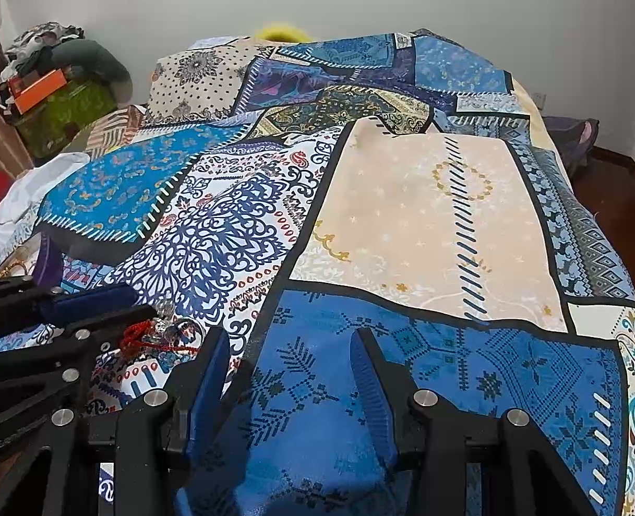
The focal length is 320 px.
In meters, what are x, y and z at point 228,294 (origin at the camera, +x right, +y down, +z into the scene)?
(-0.046, 0.019, 0.162)

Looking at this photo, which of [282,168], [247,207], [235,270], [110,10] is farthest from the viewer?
[110,10]

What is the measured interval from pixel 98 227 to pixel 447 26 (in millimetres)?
1446

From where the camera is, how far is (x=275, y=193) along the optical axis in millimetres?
207

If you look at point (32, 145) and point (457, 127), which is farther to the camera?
point (32, 145)

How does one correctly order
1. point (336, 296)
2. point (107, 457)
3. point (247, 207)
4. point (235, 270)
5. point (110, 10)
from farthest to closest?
point (110, 10) → point (247, 207) → point (235, 270) → point (336, 296) → point (107, 457)

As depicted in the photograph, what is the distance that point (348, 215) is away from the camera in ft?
0.67

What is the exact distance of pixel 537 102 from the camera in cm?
117.7

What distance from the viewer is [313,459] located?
91mm

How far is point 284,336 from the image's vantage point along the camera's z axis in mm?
139

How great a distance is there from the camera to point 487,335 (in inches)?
5.41

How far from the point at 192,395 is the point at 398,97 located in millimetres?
458

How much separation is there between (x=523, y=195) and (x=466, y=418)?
21.8 cm

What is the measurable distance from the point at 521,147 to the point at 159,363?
366 millimetres

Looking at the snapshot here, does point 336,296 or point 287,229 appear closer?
point 336,296

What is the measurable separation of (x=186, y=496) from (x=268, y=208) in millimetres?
165

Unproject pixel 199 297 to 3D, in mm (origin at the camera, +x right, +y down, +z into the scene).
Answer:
(-62, 21, 161)

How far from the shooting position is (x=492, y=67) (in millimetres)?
505

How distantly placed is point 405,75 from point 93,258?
0.59m

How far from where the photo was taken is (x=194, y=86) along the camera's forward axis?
0.53 meters

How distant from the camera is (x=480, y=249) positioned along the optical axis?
19.1 cm

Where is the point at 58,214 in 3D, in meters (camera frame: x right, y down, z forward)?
(-0.298, -0.052, 0.283)

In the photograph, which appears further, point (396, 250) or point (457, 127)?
point (457, 127)
